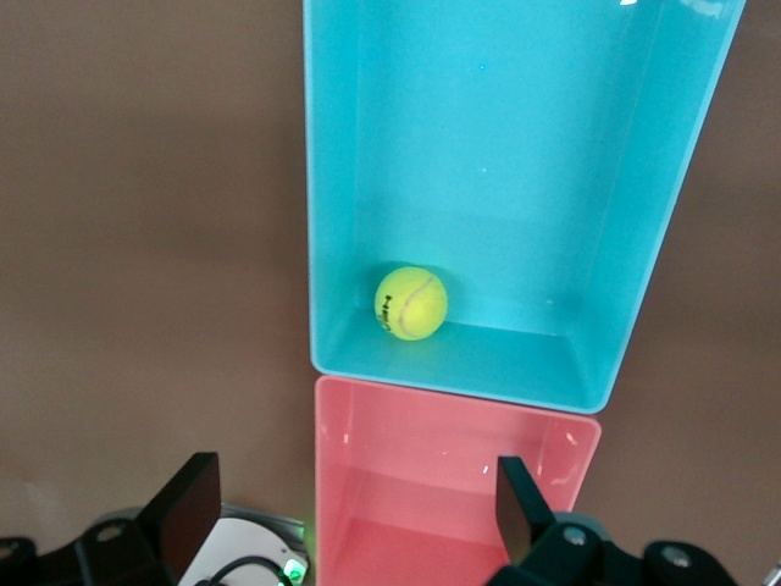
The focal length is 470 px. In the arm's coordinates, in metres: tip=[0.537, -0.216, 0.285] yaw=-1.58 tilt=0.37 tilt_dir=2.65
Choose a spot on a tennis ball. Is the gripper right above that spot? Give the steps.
Tennis ball: at (410, 299)
Where the gripper would land: (435, 224)
Error right in the image ≈ -0.015 m
Error up in the image ≈ -0.055 m
Image right, in the arm's axes = (cos(yaw), sin(yaw)) = (cos(-1.58), sin(-1.58)) = (-0.009, -1.000)
Image up, in the arm's axes = (-sin(yaw), cos(yaw)) = (1.000, -0.009)
Move = error right * image right + error up * image up = -0.015 * (-0.009, -1.000) + (-0.055) * (1.000, -0.009) = (-0.055, 0.015) m
Target = tip + move = (0.537, -0.216) + (-0.055, 0.015) = (0.482, -0.201) m
Distance to move = sqrt((-0.055)^2 + 0.015^2) = 0.057 m
Lined up (within 0.02 m)? 0.057 >= 0.02, so no
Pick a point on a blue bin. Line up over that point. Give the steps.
Blue bin: at (500, 145)
Where the gripper would land: (435, 224)
Error right in the image ≈ 0.052 m
Error up in the image ≈ 0.069 m
Image right, in the arm's axes = (cos(yaw), sin(yaw)) = (cos(-1.58), sin(-1.58)) = (-0.009, -1.000)
Image up, in the arm's axes = (-sin(yaw), cos(yaw)) = (1.000, -0.009)
Move = error right * image right + error up * image up = 0.052 * (-0.009, -1.000) + 0.069 * (1.000, -0.009) = (0.069, -0.053) m
Target = tip + move = (0.537, -0.216) + (0.069, -0.053) = (0.606, -0.269) m
Distance to move = sqrt(0.069^2 + (-0.053)^2) = 0.087 m
Already lined up (within 0.02 m)? 0.087 >= 0.02, so no
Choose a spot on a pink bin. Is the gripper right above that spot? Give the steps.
Pink bin: at (408, 457)
Where the gripper would land: (435, 224)
Error right in the image ≈ -0.023 m
Error up in the image ≈ -0.279 m
Image right, in the arm's axes = (cos(yaw), sin(yaw)) = (cos(-1.58), sin(-1.58)) = (-0.009, -1.000)
Image up, in the arm's axes = (-sin(yaw), cos(yaw)) = (1.000, -0.009)
Move = error right * image right + error up * image up = -0.023 * (-0.009, -1.000) + (-0.279) * (1.000, -0.009) = (-0.279, 0.026) m
Target = tip + move = (0.537, -0.216) + (-0.279, 0.026) = (0.258, -0.190) m
Distance to move = sqrt((-0.279)^2 + 0.026^2) = 0.280 m
Lined up (within 0.02 m)? 0.280 >= 0.02, so no
